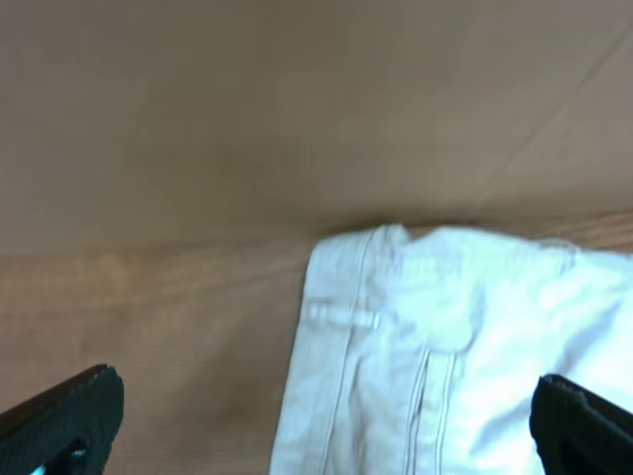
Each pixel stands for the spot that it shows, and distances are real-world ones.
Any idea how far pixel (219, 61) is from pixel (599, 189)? 26.9 cm.
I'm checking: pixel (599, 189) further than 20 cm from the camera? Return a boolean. True
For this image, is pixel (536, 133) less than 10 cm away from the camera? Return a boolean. False
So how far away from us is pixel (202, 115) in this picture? 18.3 cm.
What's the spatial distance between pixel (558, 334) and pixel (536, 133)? 15.9 cm.
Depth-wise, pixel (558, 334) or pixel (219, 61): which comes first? Pixel (219, 61).
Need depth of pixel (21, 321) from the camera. 33.3 cm.
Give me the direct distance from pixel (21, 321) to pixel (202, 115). 26.0 cm.
